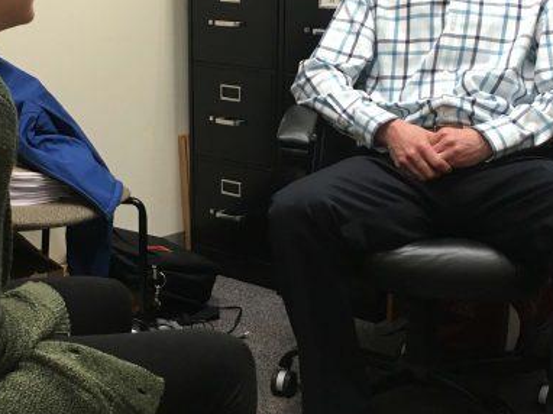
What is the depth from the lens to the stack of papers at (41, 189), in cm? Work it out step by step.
Edge pixels: (9, 196), (72, 197)
Actual size parallel to the image plane: about 14.6 cm
Size in the image = sqrt((72 - 9)^2 + (197 - 196)^2) = 63 px
Focal length: about 1030 px
Distance = focal length * actual size / size in the image = 1030 * 14.6 / 63 = 238.7 cm
